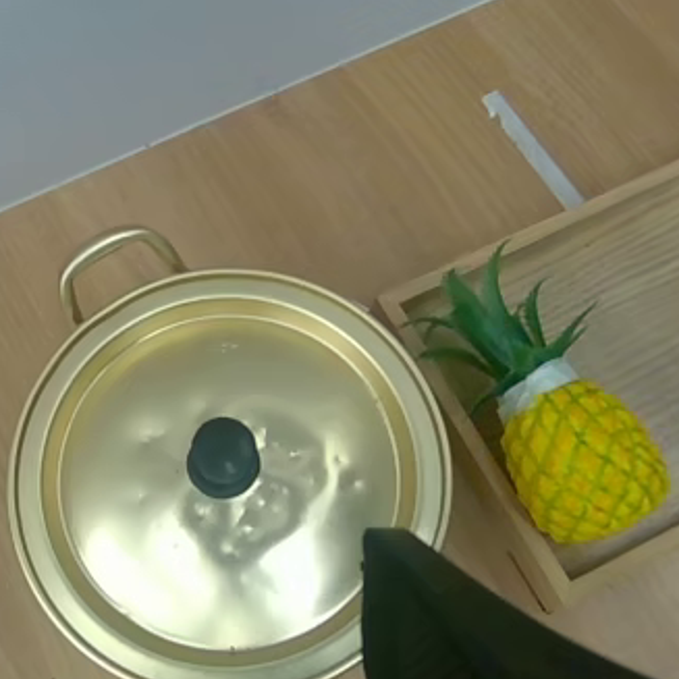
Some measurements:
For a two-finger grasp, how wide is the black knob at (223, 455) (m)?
I'd put it at 0.026 m.
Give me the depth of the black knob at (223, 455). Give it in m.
Looks like 0.289 m.
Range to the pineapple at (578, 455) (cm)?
Around 31.6 cm.
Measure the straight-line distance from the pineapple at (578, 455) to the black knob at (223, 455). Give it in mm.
Close to 142 mm.
